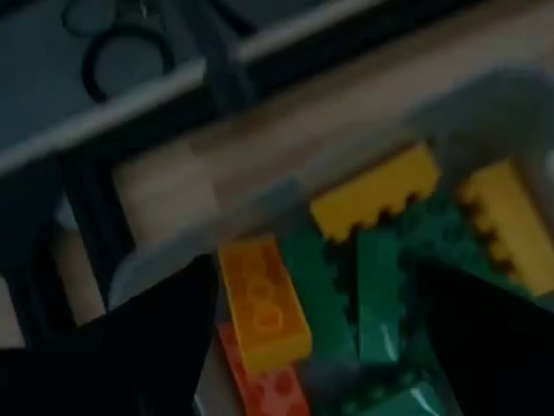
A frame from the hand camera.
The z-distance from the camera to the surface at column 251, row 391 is 0.192 m.
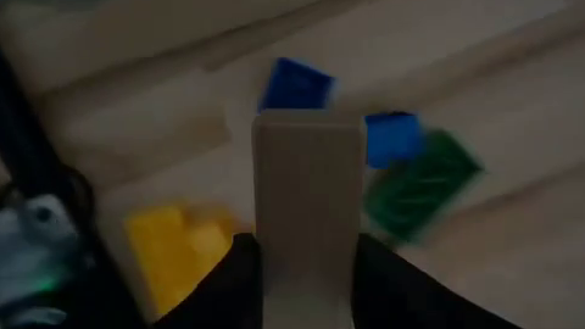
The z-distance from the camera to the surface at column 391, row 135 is 0.210 m.
